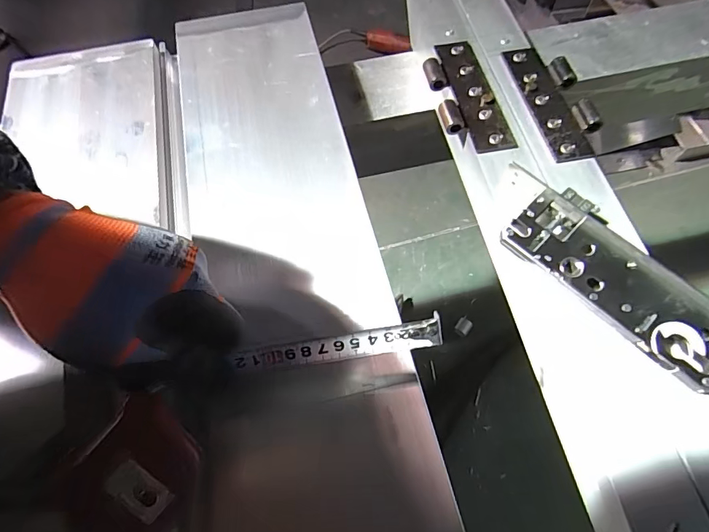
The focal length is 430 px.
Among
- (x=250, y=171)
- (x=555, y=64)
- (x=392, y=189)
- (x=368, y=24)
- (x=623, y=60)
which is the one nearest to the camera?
(x=250, y=171)

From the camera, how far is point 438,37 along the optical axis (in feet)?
1.59

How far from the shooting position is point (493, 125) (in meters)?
0.41

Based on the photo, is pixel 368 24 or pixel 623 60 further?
pixel 368 24

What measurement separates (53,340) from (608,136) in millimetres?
1266

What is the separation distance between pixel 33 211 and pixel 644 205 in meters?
1.25

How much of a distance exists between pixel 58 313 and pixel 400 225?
883mm

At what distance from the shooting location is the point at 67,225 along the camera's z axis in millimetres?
218

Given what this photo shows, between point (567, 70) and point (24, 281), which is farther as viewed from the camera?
point (567, 70)

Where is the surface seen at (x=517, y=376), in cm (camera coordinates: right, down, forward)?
(32.7, 22.2, 86.4)

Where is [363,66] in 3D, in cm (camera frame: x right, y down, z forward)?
(1.1, -24.5, 52.5)

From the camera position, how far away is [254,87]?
44.4cm

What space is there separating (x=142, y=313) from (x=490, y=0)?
520 millimetres

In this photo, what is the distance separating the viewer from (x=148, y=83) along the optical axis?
0.44m

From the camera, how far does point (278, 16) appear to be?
0.49 meters

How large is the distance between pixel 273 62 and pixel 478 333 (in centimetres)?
68.1

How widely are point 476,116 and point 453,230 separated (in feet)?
2.10

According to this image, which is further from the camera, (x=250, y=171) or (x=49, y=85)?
(x=49, y=85)

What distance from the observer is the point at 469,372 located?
0.89 meters

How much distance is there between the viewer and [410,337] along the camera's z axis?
0.837 ft

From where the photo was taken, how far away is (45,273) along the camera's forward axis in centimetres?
21.6

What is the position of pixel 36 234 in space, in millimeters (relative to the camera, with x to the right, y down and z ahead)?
(-159, -16, 215)

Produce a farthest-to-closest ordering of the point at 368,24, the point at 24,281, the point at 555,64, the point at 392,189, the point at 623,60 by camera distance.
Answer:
the point at 368,24 > the point at 392,189 > the point at 623,60 > the point at 555,64 > the point at 24,281
